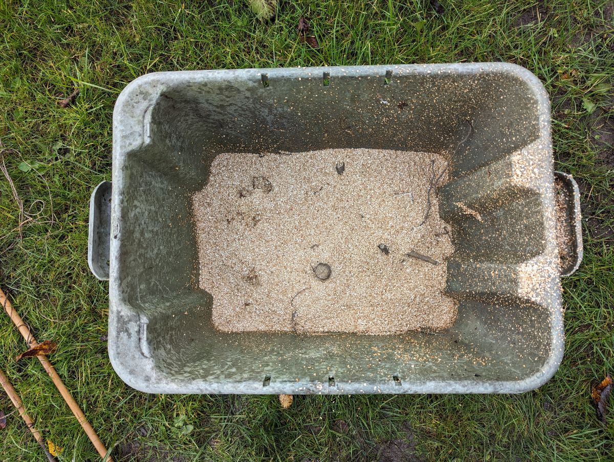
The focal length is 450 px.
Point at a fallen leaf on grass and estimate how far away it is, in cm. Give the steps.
Pixel: (39, 349)
Opposite edges: (15, 358), (57, 344)
Size in pixels = √((57 − 15)² + (358 − 344)²) = 44 px
Actual size ≈ 7.1 cm
Depth = focal length × actual size ÷ size in pixels = 450 × 7.1 ÷ 44 = 72.6 cm
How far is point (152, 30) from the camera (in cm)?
71.8
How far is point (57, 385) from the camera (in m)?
0.711
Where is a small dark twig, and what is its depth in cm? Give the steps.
Pixel: (442, 172)
Opposite edges: (418, 225), (469, 121)
Size in pixels = √((469 − 418)² + (225 − 121)²) = 116 px
Actual size ≈ 17.4 cm
Depth = focal length × actual size ÷ size in pixels = 450 × 17.4 ÷ 116 = 67.5 cm
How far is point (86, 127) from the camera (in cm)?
73.2
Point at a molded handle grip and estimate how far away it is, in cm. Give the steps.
Pixel: (568, 223)
Opposite edges: (565, 173), (570, 275)
Size in pixels = √((570 − 565)² + (275 − 173)²) = 102 px
Actual size ≈ 12.7 cm
Depth = focal length × actual size ÷ size in pixels = 450 × 12.7 ÷ 102 = 56.0 cm
